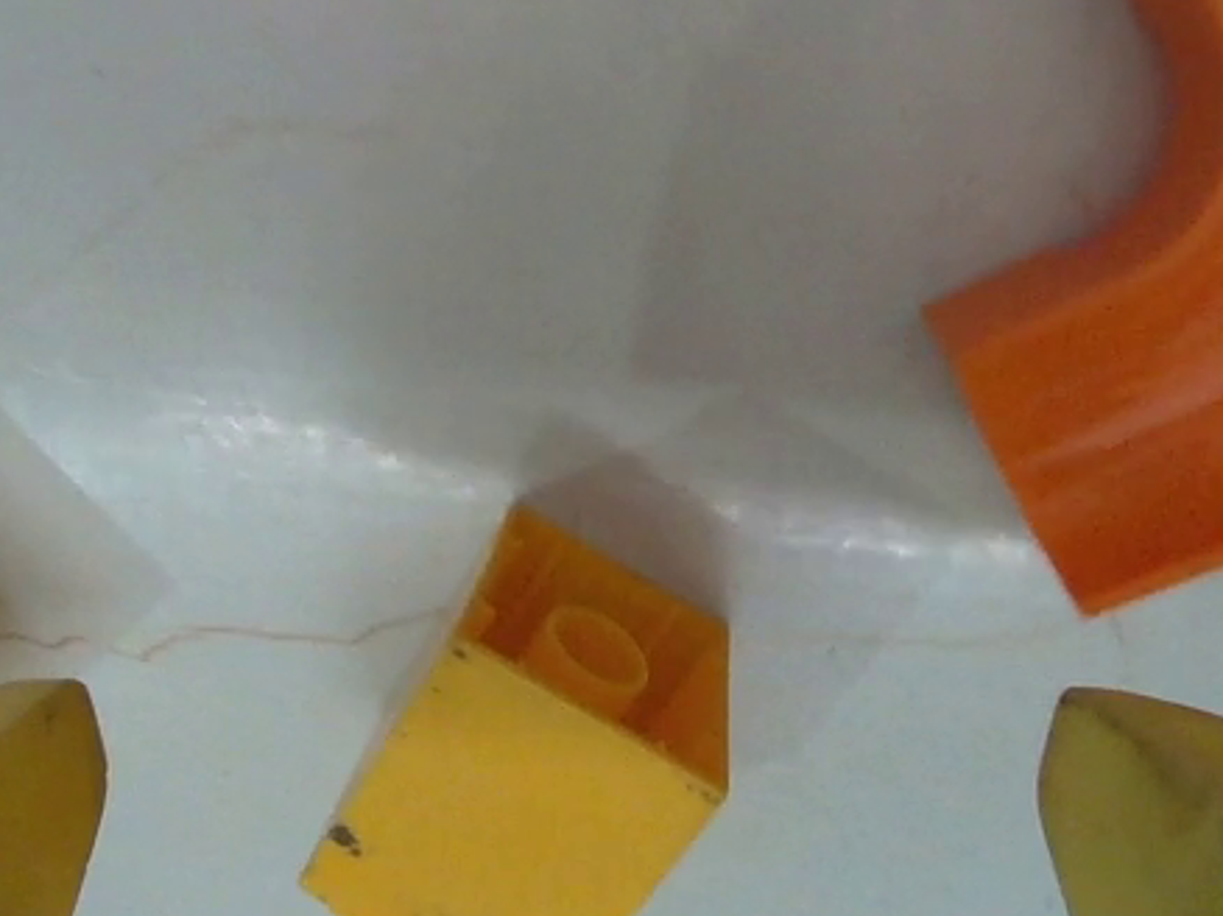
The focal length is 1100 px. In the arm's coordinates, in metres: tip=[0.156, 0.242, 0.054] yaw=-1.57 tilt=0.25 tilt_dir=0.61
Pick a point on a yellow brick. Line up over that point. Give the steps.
Yellow brick: at (548, 769)
Going straight down, the gripper lands at: (623, 533)
Error right in the image ~ -0.004 m
Error up in the image ~ -0.012 m
Image right, in the arm's axes = (cos(yaw), sin(yaw)) = (cos(-1.57), sin(-1.57)) = (0.001, -1.000)
Image up, in the arm's axes = (-sin(yaw), cos(yaw)) = (1.000, 0.001)
Move = error right * image right + error up * image up = -0.004 * (0.001, -1.000) + (-0.012) * (1.000, 0.001) = (-0.012, 0.004) m
Goal = tip + move = (0.156, 0.242) + (-0.012, 0.004) = (0.144, 0.246) m
Distance to move = sqrt((-0.012)**2 + 0.004**2) = 0.013 m
Lined up to begin with (within 0.02 m)? 0.013 < 0.02, so yes
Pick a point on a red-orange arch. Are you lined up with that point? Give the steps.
Red-orange arch: at (1199, 378)
Going straight down, the gripper lands at: (623, 533)
Error right in the image ~ 0.058 m
Error up in the image ~ 0.027 m
Image right, in the arm's axes = (cos(yaw), sin(yaw)) = (cos(-1.57), sin(-1.57)) = (0.001, -1.000)
Image up, in the arm's axes = (-sin(yaw), cos(yaw)) = (1.000, 0.001)
Move = error right * image right + error up * image up = 0.058 * (0.001, -1.000) + 0.027 * (1.000, 0.001) = (0.027, -0.058) m
Goal = tip + move = (0.156, 0.242) + (0.027, -0.058) = (0.183, 0.184) m
Distance to move = sqrt(0.027**2 + (-0.058)**2) = 0.064 m
Lined up (within 0.02 m)? 0.064 >= 0.02, so no
